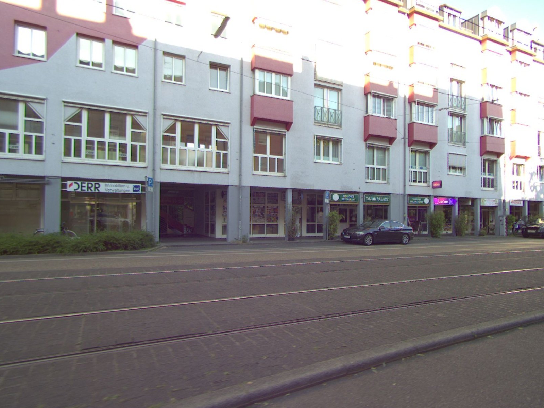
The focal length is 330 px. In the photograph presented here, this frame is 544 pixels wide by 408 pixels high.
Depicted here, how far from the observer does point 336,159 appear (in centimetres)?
2223

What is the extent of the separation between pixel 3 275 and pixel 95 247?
19.7 ft

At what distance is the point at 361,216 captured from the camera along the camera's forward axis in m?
22.5

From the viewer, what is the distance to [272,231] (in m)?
23.2

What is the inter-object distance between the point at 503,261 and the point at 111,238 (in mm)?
13959

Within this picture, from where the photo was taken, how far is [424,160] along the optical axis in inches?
1030

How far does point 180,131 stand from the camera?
2020 cm

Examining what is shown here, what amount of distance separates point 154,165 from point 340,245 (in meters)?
10.3

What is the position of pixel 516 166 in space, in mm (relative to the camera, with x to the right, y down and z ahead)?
(22601, -3373, 32140)

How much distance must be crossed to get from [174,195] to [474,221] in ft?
83.9

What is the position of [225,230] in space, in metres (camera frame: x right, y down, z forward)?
(-2.61, 1.40, 18.50)

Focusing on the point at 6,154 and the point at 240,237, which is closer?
the point at 6,154

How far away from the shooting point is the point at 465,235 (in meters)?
26.8

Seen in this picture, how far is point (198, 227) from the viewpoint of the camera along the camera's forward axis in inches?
961

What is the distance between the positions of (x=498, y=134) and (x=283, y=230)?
20.9m

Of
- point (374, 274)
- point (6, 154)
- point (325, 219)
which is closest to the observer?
point (374, 274)

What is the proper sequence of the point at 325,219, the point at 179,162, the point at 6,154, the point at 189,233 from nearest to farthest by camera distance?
the point at 6,154 < the point at 179,162 < the point at 325,219 < the point at 189,233

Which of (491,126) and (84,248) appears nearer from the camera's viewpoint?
(84,248)

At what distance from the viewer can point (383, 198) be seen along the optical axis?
78.3ft

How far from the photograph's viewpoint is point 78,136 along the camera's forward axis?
15038mm

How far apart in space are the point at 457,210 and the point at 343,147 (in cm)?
1681

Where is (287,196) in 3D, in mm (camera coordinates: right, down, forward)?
(911, -433, 20237)

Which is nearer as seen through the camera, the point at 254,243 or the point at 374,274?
the point at 374,274
